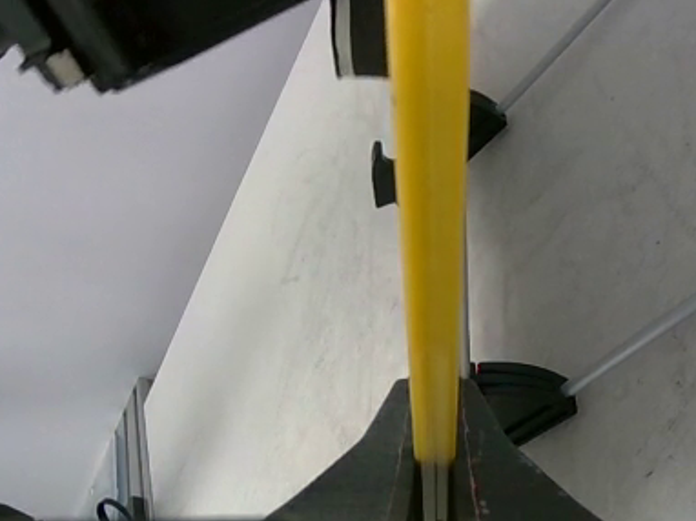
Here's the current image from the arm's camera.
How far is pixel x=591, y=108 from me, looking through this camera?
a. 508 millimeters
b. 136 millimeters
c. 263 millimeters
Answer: c.
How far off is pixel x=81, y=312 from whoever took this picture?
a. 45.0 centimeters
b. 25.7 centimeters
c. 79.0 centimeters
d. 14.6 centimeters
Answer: c.
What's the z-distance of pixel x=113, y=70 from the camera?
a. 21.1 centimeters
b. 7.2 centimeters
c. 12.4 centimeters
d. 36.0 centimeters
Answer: a.
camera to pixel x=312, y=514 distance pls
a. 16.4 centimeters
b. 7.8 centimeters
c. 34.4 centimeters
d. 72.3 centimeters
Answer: b.
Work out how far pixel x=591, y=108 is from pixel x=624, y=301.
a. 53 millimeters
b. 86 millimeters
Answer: b.
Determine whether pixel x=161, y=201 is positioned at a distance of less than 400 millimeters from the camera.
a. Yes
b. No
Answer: b.
